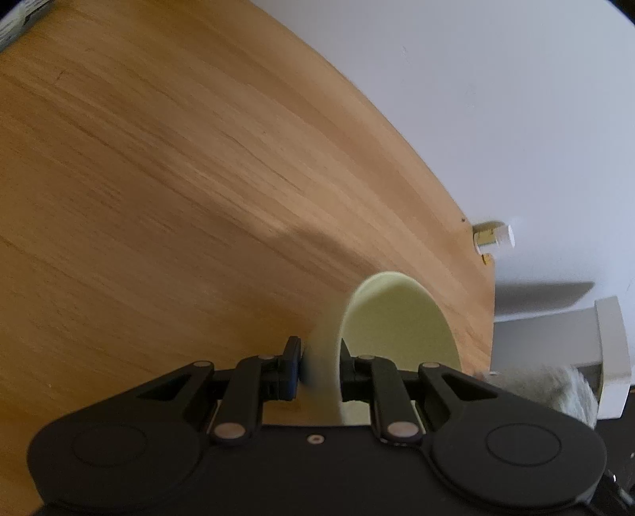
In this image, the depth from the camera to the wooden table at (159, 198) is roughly 15.6 cm.
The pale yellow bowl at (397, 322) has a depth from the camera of 19.2 cm.
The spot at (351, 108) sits 29.5 cm from the camera.
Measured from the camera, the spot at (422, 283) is 32.7 cm away.
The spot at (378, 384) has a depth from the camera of 8.2 cm.
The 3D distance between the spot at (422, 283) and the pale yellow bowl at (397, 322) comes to 15.1 cm.
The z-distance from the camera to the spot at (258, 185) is 20.4 cm.
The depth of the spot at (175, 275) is 15.7 cm.
